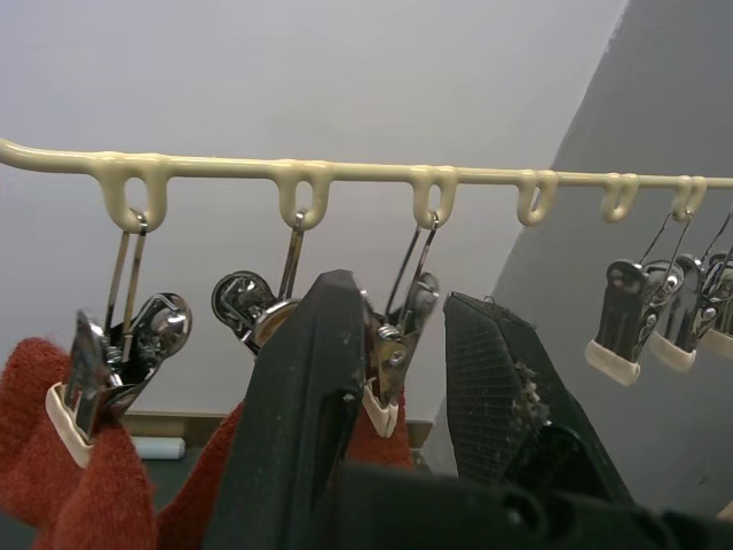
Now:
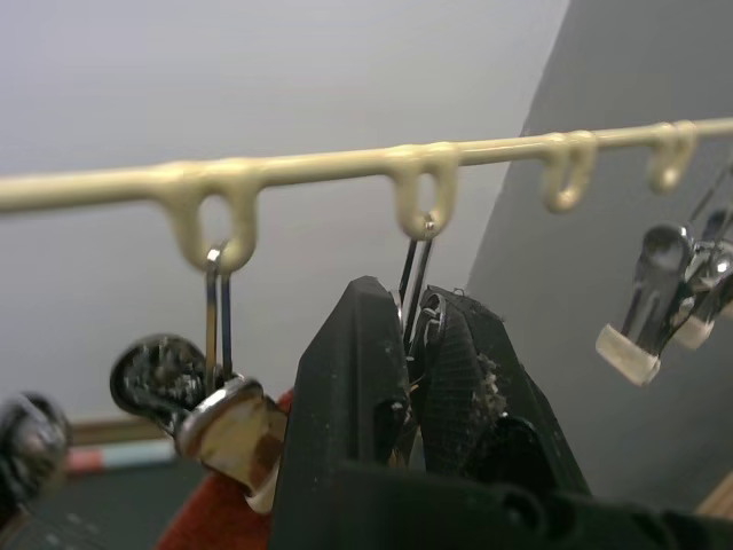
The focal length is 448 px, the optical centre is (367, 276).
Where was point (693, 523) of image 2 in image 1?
on the gripper
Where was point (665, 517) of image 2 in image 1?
on the gripper
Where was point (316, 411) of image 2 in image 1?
on the gripper
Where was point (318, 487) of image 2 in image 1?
on the gripper
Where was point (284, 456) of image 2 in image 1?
on the gripper
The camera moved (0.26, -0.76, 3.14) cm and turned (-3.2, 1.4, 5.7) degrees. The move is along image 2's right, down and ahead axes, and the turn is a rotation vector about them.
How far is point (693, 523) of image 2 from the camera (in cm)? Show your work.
In image 1: it moves with the camera, so can't triangulate
Depth ≈ 5.2 cm
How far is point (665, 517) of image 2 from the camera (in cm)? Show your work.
In image 1: it moves with the camera, so can't triangulate
Depth ≈ 5.2 cm
